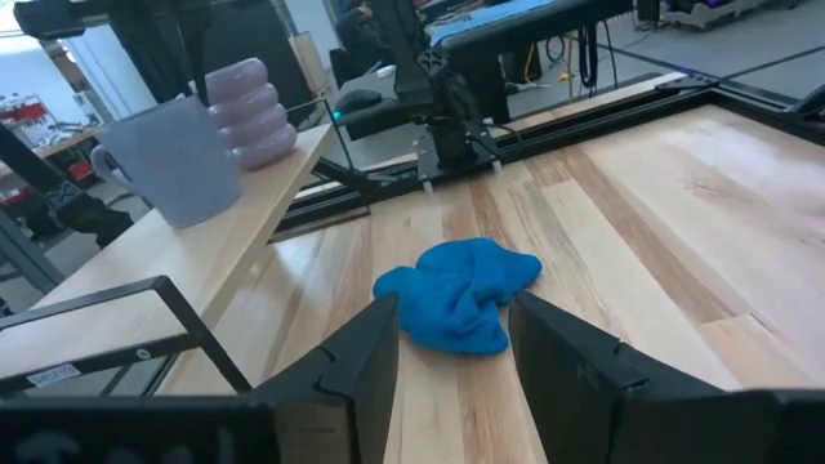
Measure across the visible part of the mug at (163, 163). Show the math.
Physical span ≈ 10.0 cm
Edge pixels: (139, 114), (193, 223)
Apparent span = sqrt((193 - 139)^2 + (223 - 114)^2) = 122 px
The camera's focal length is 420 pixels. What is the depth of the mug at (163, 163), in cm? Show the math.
Depth = focal length * physical span / apparent span = 420 * 10.0 / 122 = 34.4 cm
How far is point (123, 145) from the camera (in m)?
0.331
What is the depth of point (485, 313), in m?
0.333
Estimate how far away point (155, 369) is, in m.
0.460
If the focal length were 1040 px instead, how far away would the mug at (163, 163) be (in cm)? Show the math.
Depth = focal length * physical span / apparent span = 1040 * 10.0 / 122 = 85.2 cm
